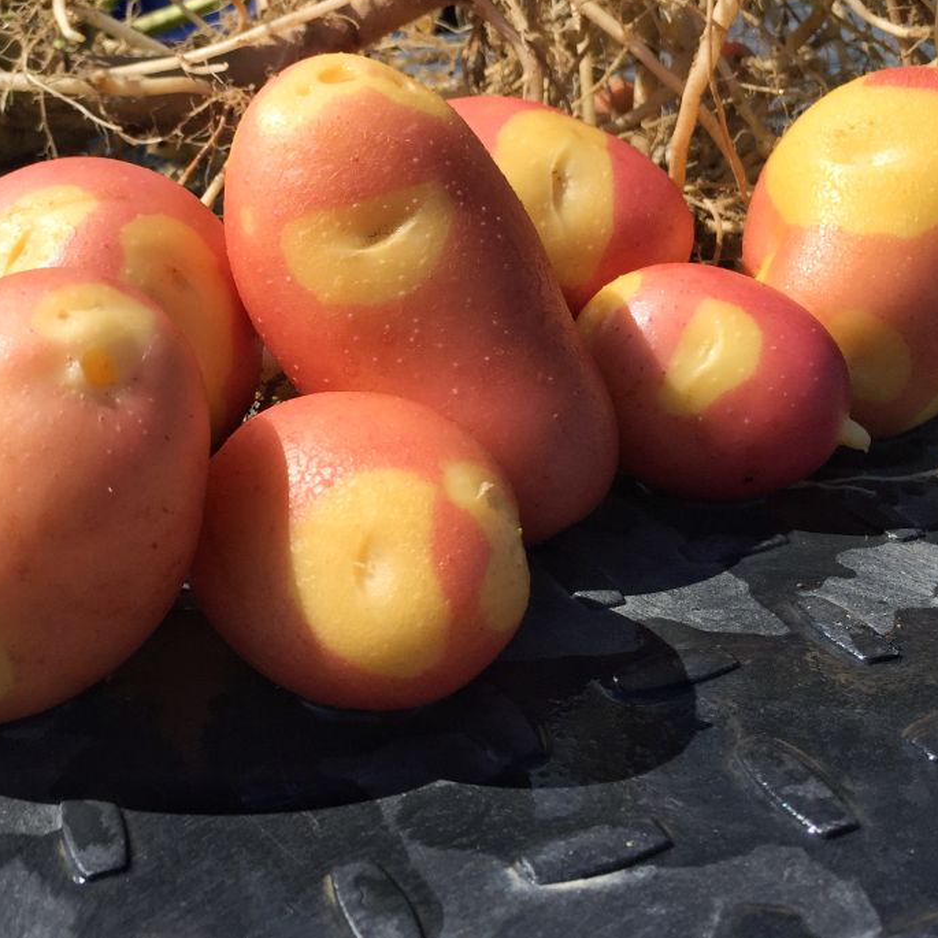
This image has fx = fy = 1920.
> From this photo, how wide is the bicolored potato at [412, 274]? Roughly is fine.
about 5 centimetres
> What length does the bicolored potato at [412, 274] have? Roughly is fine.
about 9 centimetres
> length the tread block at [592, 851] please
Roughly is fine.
about 2 centimetres
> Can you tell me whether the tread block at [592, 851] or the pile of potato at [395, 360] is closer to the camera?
the tread block
